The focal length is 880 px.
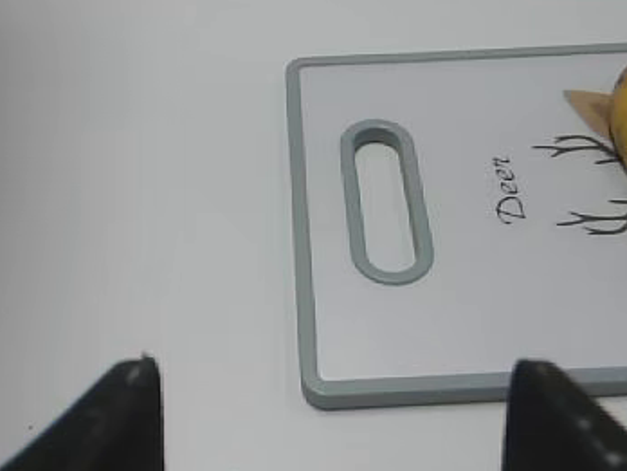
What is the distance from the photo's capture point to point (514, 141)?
18.99 inches

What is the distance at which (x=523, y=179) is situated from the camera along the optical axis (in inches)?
18.27

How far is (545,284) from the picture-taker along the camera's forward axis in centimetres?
42.2

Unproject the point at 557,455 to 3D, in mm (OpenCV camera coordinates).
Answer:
(27, 24, 98)

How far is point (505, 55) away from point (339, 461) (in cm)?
27.5

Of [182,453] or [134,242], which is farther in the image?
[134,242]

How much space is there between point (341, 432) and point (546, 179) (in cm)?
17.8

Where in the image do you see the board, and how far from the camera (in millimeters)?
(456, 329), 407 millimeters

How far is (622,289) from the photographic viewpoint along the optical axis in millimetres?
420

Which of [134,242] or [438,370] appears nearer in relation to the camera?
[438,370]

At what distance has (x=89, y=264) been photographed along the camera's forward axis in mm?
440

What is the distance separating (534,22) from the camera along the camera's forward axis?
1.811 feet

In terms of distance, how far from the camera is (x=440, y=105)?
50.1 centimetres

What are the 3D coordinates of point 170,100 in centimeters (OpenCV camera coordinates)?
(-8.4, -7.9, 51.4)

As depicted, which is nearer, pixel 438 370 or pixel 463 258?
pixel 438 370

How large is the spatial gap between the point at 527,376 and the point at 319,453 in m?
0.274

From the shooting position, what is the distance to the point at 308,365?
0.397 meters

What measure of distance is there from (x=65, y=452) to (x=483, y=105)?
0.437 meters
